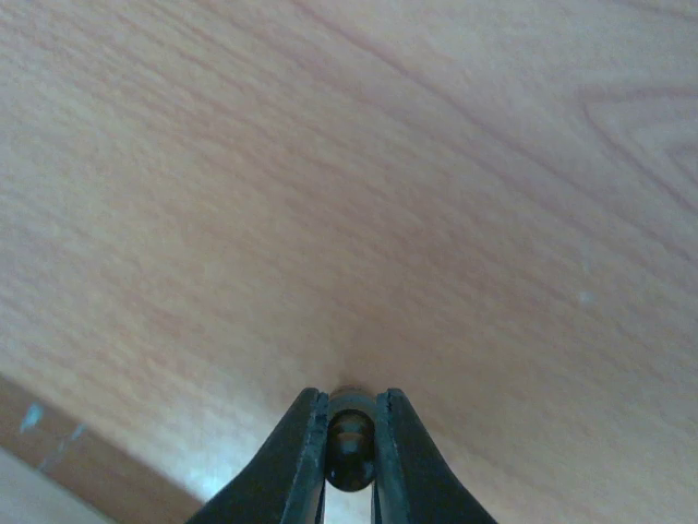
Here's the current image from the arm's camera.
camera range to point (173, 73) ... 11.0 cm
point (480, 441) range from camera ... 10.7 cm
3D dist point (673, 481) to point (565, 330) ... 4.6 cm
distance camera to point (673, 481) ... 10.5 cm
depth to point (594, 58) ... 10.5 cm
point (376, 289) z-depth ... 10.8 cm
depth at point (111, 317) ... 11.1 cm
